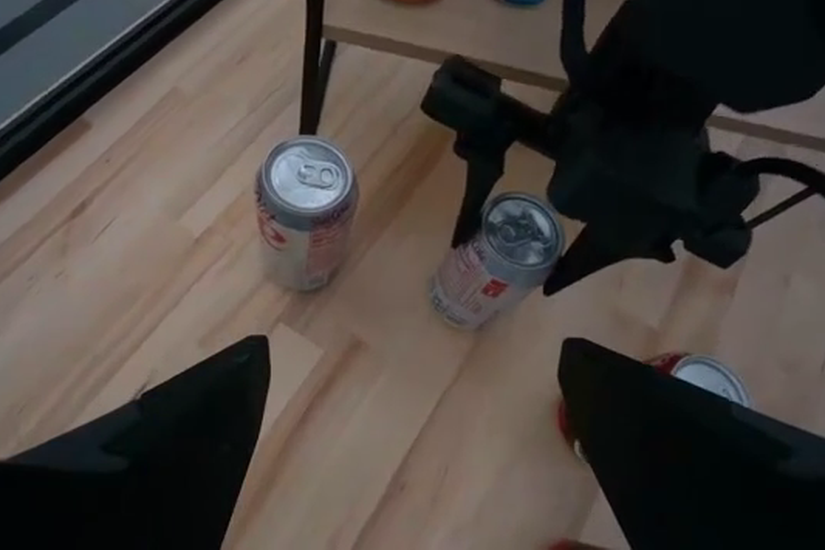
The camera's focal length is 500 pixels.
### Is the red can at [701, 371] at a distance of less than 200 millimeters from the tips of the gripper fingers? Write 1 for yes and 0 for no.
0

### How do I get my jaws over to the shelf board at [505, 36]? Need all three directions. Roughly is fine. Answer in a sentence.
Seen from the gripper's frame, the fingertips reach the shelf board at [505, 36] by moving 78 millimeters right, 92 millimeters up and 274 millimeters forward.

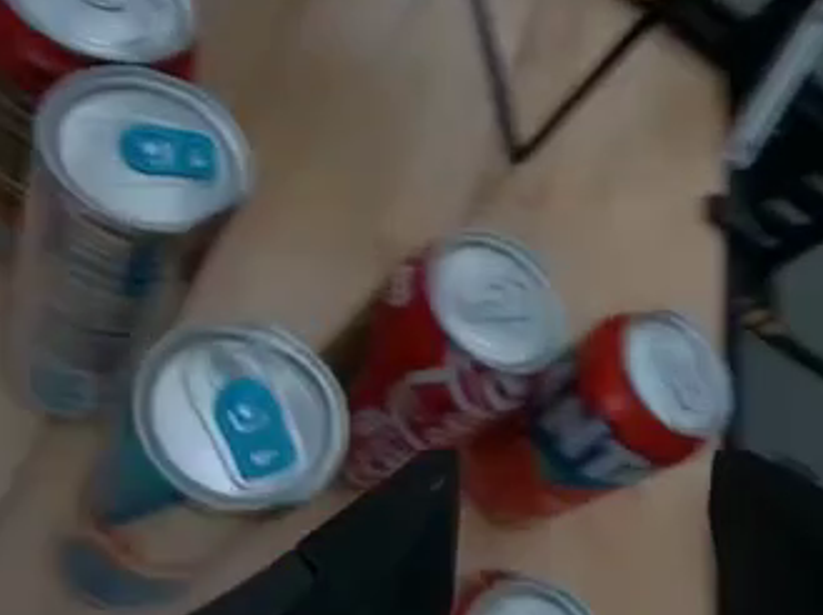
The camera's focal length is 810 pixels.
### Is the red Coca-Cola can at [469, 318] at a distance of less than 70 millimeters from the tips of the gripper fingers? Write 1 for yes and 0 for no.
0

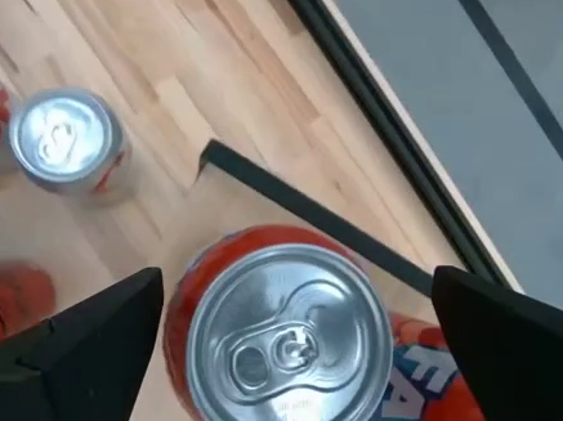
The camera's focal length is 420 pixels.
### Is the silver can at [70, 144] at a distance of less than 80 millimeters from the tips of the gripper fingers? Write 1 for yes and 0 for no.
0

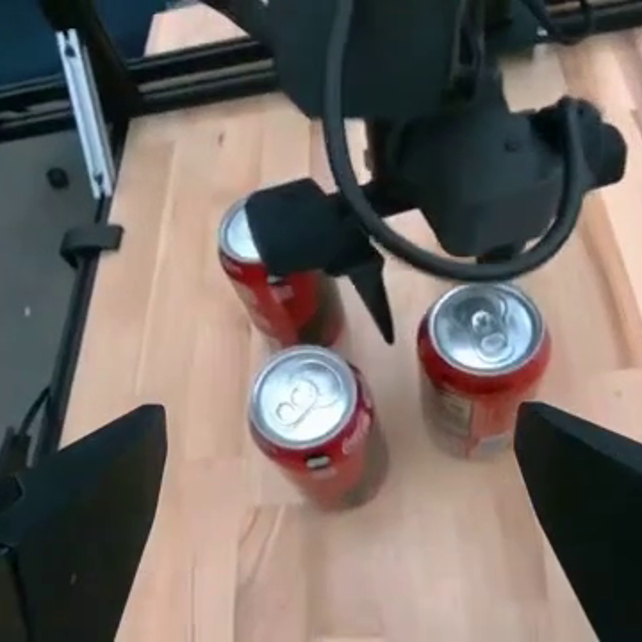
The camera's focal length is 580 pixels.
### Is the can at [291, 302] at a distance of less than 600 millimeters from the tips of the gripper fingers? Write 1 for yes and 0 for no.
1

